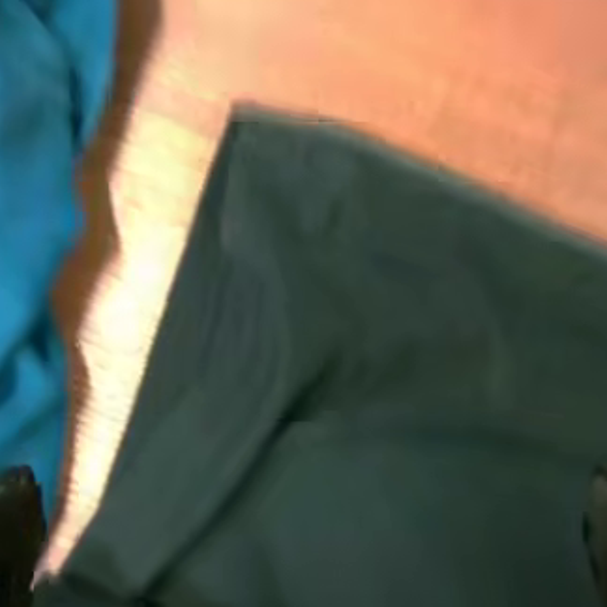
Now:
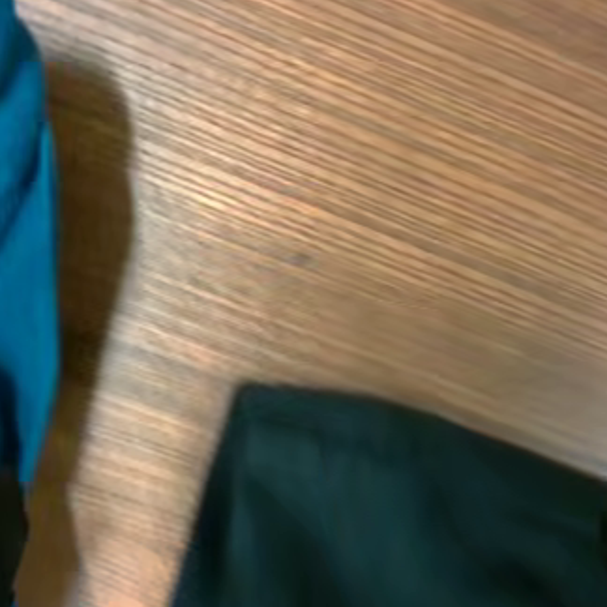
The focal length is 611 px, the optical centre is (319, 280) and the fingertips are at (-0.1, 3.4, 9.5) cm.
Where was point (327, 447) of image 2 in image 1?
[298, 162]
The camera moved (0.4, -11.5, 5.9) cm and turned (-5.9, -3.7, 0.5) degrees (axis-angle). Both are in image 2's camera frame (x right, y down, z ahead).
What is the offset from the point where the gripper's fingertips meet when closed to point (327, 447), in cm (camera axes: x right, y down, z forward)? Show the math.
Match in image 1: (298, 162)
Lens distortion: small
With the camera's turn undone = (298, 162) rotated by (5.9, 3.7, -0.5) degrees = (336, 95)
Shift in y = 95 − 447 = -352 px
Pixels from centre = 95 − 280 = -185 px
Depth = (focal length × move down − pixels from centre × move ahead) / shift = (611 × (-11.5) − (-185) × 5.9) / (-352) = (-7026.5 − (-1091.5)) / (-352) = -5935 / (-352) = 16.9 cm
Right of the camera = (x − centre x) × depth / focal length = (327 − 319) × 16.9 / 611 = 0.2 cm
Down from the camera = (y − centre y) × depth / focal length = (447 − 280) × 16.9 / 611 = 4.6 cm
From the fingertips = (right, down, depth) − fingertips = (0.2, 4.6, 16.9) − (-0.1, 3.4, 9.5) = (0.3, 1.2, 7.4) cm
Between the fingers? no
